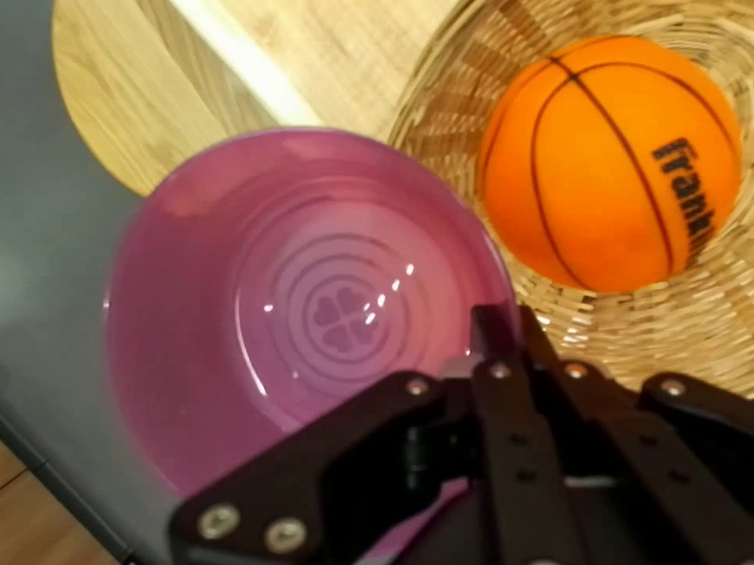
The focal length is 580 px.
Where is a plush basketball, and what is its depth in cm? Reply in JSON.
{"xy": [608, 162], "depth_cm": 17.2}
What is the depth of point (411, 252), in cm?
17.7
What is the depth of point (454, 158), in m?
0.246
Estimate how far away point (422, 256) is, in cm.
17.7
